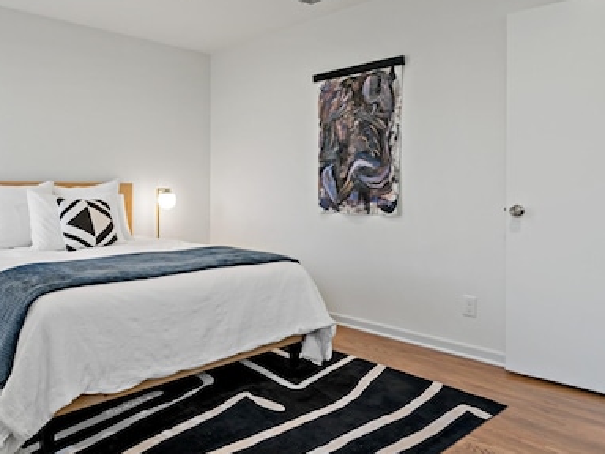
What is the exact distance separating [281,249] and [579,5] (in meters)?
2.83

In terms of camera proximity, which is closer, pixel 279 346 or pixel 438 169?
pixel 279 346

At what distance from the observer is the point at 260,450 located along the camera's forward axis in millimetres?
2183

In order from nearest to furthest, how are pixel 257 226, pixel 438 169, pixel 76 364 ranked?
1. pixel 76 364
2. pixel 438 169
3. pixel 257 226

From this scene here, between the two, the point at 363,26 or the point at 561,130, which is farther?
the point at 363,26

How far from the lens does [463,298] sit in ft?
11.5

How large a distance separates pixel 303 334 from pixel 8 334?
1.63 m

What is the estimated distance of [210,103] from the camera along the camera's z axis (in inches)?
205

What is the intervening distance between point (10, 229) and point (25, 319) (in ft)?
5.66

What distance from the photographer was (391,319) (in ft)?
12.8

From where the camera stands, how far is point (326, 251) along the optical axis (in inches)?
167

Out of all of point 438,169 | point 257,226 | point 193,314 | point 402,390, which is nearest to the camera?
point 193,314

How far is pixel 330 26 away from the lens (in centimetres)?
407

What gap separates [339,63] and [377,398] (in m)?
2.55

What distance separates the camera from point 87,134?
166 inches

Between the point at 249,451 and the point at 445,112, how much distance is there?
98.3 inches

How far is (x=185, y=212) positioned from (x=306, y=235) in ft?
4.71

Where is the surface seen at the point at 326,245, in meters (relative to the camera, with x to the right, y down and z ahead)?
(0.19, 0.14, 4.24)

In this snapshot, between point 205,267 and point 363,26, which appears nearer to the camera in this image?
point 205,267

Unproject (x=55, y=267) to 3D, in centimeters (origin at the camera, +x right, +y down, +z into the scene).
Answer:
(-127, 21, 247)

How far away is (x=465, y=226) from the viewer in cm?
348

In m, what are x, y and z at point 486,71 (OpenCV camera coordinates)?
(1.17, -1.01, 3.31)

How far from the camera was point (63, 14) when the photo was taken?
382cm
